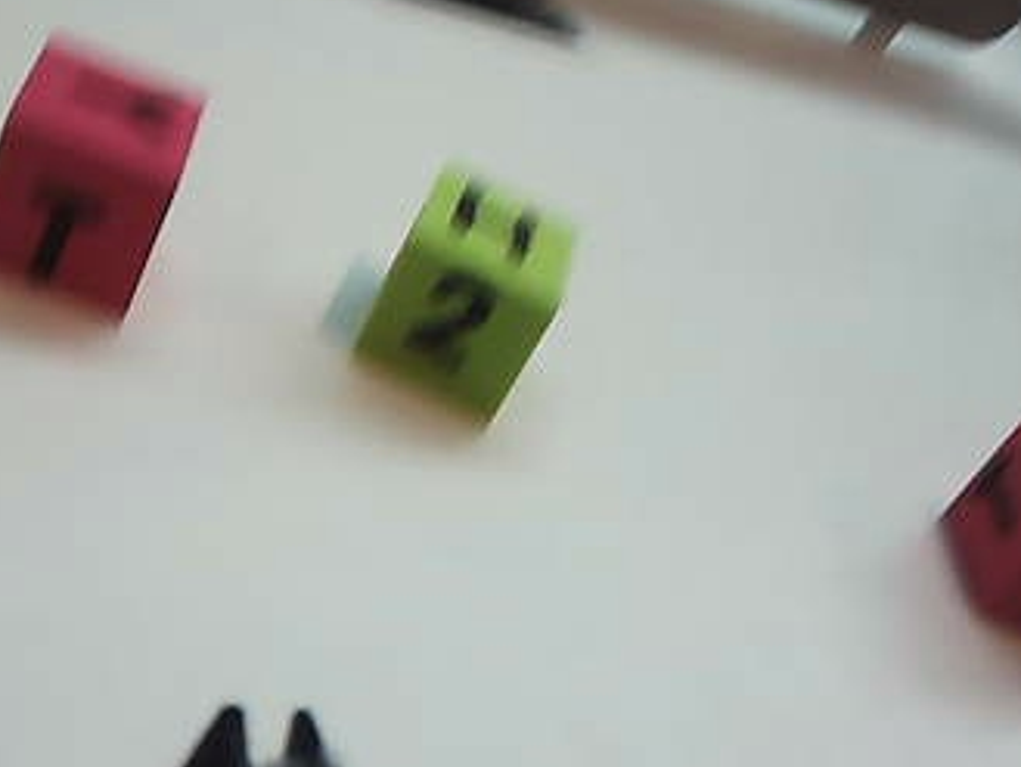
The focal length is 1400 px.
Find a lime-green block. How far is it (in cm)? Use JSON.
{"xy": [473, 290], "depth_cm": 42.5}
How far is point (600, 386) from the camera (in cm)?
49.0
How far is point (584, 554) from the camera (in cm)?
41.2
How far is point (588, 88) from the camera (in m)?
0.710
